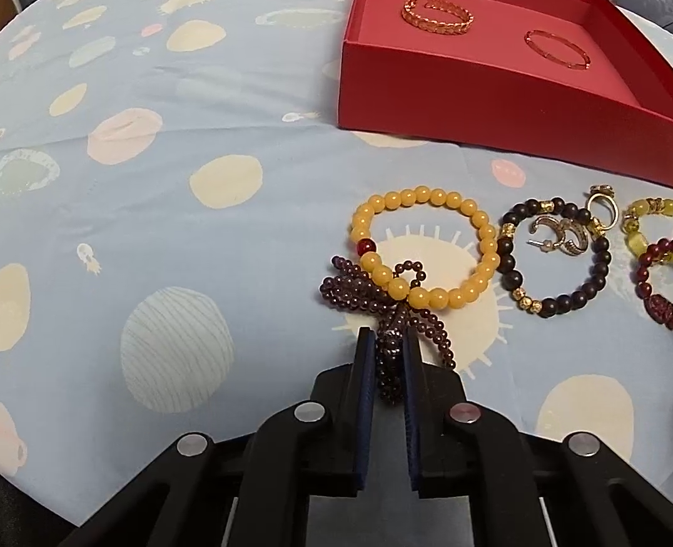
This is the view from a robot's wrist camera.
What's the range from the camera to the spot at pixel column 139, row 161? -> about 17.6 cm
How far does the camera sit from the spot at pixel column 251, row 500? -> about 5.9 cm
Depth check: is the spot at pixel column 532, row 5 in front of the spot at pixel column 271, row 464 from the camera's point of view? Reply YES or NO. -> NO
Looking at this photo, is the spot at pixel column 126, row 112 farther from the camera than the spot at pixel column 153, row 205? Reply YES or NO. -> YES
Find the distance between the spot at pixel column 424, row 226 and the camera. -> about 16.0 cm
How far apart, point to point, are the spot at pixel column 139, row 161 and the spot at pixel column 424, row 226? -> about 14.6 cm
